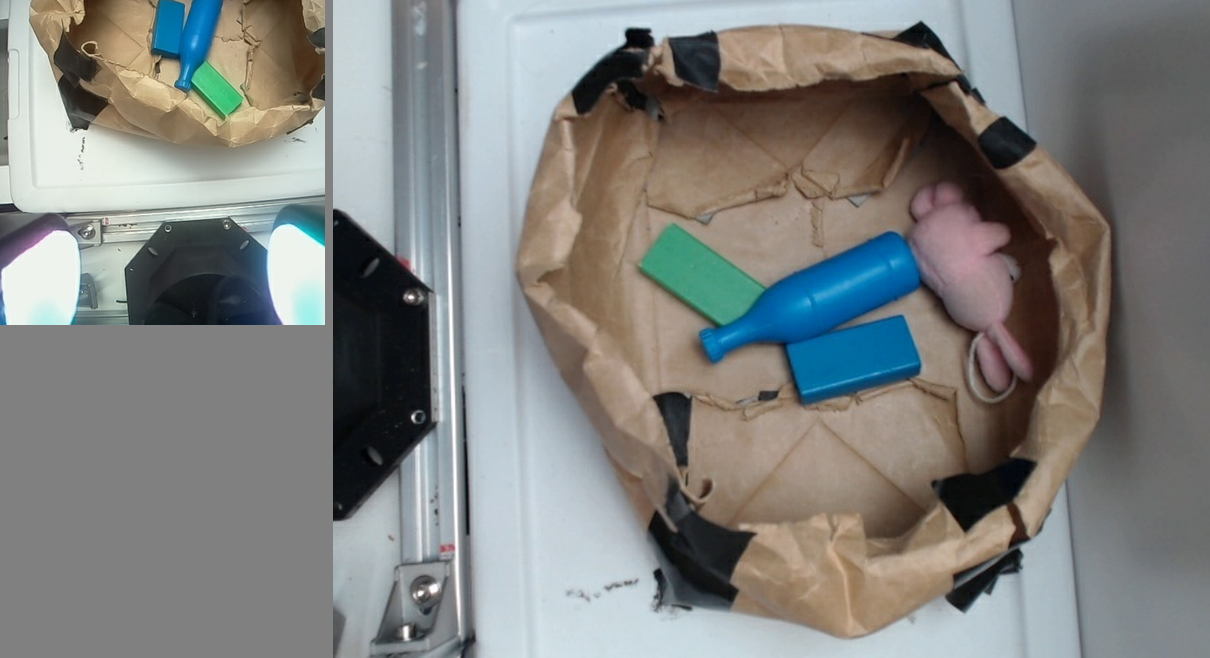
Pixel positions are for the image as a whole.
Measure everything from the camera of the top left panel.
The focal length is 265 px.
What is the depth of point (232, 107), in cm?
28.2
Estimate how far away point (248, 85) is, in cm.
29.6
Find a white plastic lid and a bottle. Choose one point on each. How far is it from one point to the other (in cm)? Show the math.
White plastic lid: pixel (186, 168), depth ≈ 29.8 cm
Bottle: pixel (197, 33), depth ≈ 27.9 cm
Offset in the image plane ≈ 14.6 cm
Depth offset = 29.8 - 27.9 = 1.9 cm
Total distance = √(offset in the image plane² + depth offset²) = √(14.6² + 1.9²) = 14.7 cm
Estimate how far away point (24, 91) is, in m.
0.305
